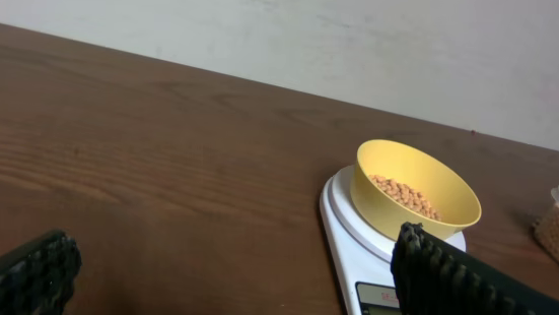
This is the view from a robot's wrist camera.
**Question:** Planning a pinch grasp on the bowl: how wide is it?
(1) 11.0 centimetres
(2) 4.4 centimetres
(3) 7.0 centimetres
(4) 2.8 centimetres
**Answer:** (1)

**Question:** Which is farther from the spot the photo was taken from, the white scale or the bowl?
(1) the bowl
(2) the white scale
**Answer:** (1)

